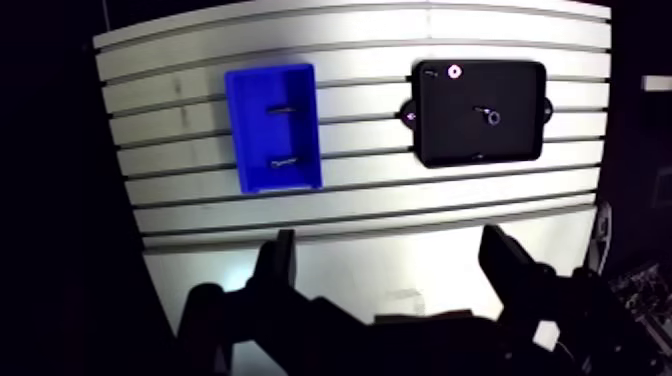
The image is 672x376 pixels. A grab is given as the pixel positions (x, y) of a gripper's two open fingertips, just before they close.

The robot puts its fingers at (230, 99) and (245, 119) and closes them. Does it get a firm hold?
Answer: No

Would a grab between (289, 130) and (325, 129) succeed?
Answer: Yes

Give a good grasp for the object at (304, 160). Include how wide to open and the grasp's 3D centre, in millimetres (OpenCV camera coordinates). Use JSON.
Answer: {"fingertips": [[287, 128], [326, 125]], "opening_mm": 48, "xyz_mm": [-18, -80, 471]}

